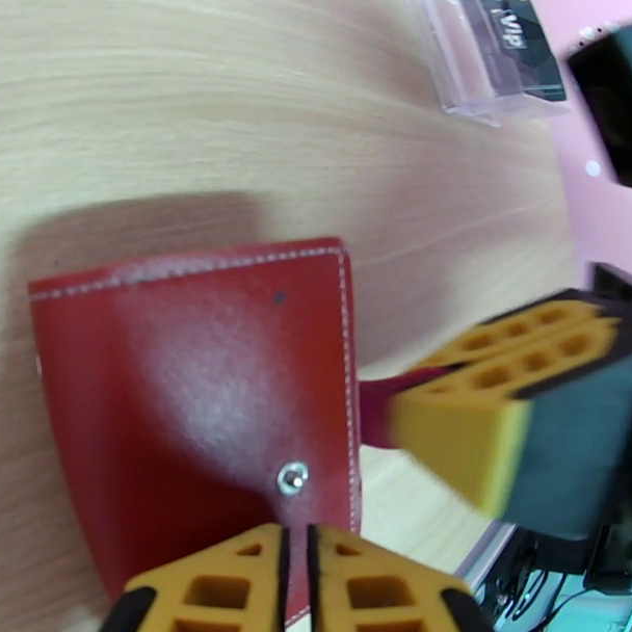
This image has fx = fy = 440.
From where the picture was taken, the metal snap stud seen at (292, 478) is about 0.10 m away.
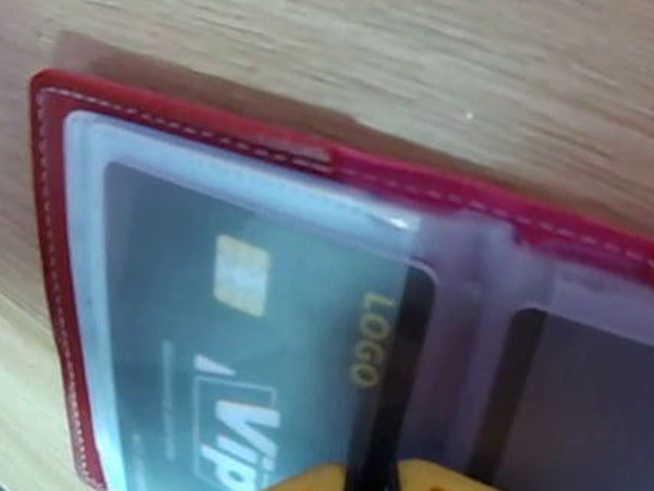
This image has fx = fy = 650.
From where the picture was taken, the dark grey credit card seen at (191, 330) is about 0.10 m away.
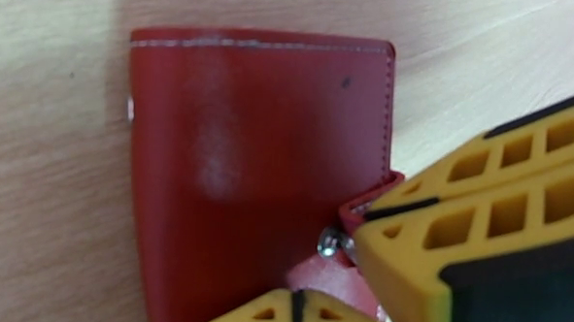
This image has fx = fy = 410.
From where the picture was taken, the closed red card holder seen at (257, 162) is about 0.09 m away.
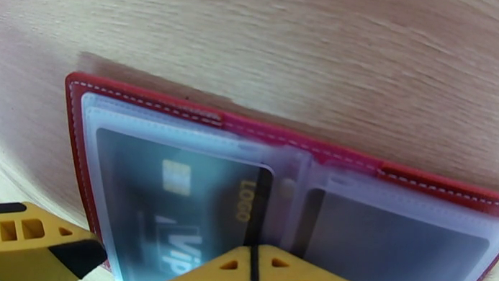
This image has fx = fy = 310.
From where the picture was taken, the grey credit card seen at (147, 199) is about 0.09 m away.
